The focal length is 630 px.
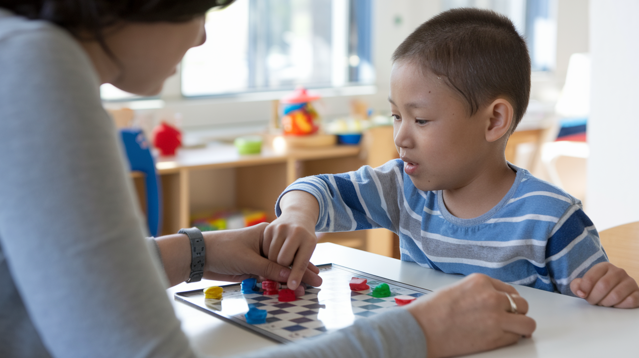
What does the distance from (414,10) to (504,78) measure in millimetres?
2982

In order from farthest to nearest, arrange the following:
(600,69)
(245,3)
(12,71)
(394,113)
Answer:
(245,3)
(600,69)
(394,113)
(12,71)

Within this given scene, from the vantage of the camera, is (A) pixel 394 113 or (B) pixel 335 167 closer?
(A) pixel 394 113

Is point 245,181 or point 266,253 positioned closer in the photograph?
point 266,253

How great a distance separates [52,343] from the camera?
0.44 meters

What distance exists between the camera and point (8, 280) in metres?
0.49

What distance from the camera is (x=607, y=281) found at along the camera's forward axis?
31.3 inches

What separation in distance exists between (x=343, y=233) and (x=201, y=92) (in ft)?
3.39

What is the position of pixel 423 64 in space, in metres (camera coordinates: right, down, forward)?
(0.17, -0.19, 1.04)

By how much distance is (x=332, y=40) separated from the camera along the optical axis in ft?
12.3

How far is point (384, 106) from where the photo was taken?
375 cm

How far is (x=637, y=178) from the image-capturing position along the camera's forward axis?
6.87 ft

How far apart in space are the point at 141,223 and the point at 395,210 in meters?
0.76

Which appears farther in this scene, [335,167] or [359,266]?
[335,167]

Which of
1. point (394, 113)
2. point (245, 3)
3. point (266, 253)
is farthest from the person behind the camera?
point (245, 3)

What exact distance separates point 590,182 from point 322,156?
1.06 m

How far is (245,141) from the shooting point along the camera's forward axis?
2.59 m

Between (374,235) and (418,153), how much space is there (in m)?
1.74

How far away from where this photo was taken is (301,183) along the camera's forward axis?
1156 millimetres

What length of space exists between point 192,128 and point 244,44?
55 centimetres

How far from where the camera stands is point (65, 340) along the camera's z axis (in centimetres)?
44

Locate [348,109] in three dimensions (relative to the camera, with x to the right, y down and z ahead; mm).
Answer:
(167, -401, 3629)

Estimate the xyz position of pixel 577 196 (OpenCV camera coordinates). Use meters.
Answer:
(1.63, 0.11, 3.96)
